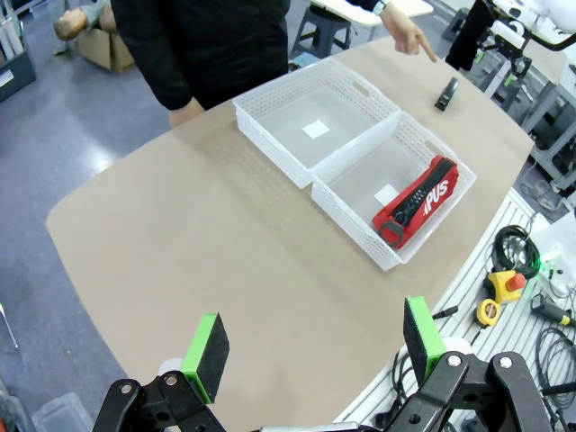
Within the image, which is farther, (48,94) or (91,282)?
(48,94)

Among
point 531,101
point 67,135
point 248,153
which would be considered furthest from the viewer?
point 531,101

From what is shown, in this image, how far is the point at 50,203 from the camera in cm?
145.7

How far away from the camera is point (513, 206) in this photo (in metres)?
0.856

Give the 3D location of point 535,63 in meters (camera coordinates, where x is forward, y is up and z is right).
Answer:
(1.443, 0.986, 1.530)

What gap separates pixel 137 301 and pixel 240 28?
0.600 metres

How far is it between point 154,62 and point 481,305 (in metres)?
0.876

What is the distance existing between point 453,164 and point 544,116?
2489 millimetres

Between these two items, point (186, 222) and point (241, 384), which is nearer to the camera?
point (241, 384)

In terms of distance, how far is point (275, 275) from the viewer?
1.711 ft

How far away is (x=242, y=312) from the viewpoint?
1.596 ft

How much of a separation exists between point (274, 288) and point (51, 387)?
133.9 centimetres

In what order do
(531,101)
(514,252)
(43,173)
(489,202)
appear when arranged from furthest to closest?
(531,101) > (43,173) > (514,252) > (489,202)

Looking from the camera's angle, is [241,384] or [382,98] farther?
[382,98]

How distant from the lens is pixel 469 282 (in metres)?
0.721

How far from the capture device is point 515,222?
32.61 inches

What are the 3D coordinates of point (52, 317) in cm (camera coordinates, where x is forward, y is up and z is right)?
(120.1, -44.8, -111.5)

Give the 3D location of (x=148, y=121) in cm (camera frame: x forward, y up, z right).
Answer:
(179.4, 61.0, -85.7)

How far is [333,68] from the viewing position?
2.331 ft

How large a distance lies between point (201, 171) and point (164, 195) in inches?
3.30

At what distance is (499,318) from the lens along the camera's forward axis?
0.680 meters

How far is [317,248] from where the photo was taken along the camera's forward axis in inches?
21.84

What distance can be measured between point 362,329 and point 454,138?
21.87 inches
